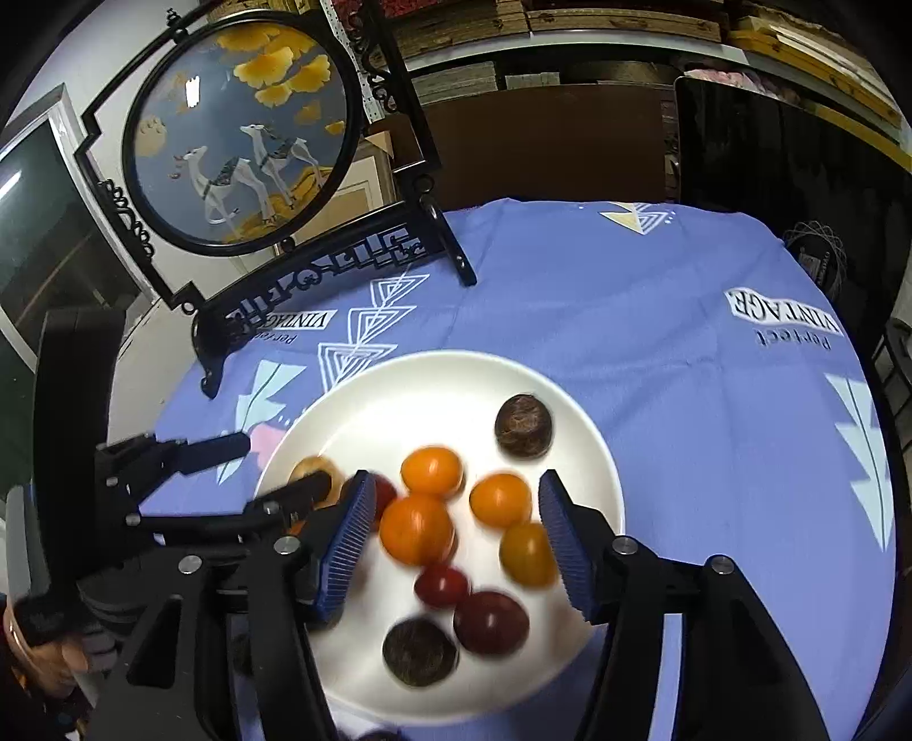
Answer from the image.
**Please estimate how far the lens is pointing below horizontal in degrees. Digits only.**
46

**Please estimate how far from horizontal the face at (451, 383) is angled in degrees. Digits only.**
41

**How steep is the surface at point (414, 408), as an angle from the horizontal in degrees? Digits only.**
23

